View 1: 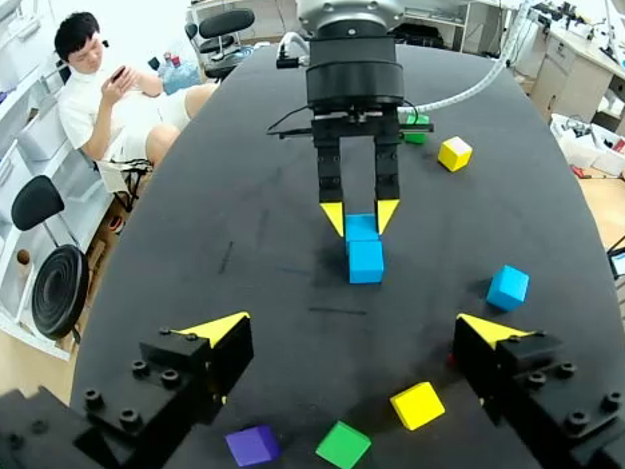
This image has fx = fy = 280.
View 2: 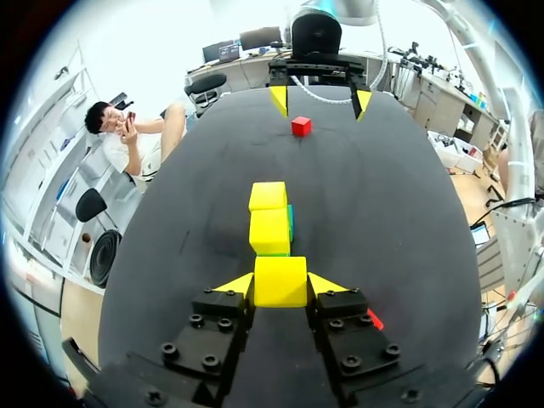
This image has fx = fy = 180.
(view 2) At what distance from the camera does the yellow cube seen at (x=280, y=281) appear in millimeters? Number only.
98

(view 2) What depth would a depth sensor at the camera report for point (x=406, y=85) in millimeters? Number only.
1429

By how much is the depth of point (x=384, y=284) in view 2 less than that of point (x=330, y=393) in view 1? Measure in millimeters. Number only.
35

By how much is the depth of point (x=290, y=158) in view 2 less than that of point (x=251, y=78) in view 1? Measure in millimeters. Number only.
208

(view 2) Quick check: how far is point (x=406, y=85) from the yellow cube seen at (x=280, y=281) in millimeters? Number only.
2629

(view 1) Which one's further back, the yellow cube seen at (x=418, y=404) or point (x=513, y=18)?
point (x=513, y=18)

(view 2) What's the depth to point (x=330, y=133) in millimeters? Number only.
355

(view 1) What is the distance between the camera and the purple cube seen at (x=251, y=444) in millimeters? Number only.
171

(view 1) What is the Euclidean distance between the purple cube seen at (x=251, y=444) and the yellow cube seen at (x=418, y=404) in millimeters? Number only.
132

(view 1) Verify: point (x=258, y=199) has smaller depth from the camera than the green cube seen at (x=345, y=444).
No.

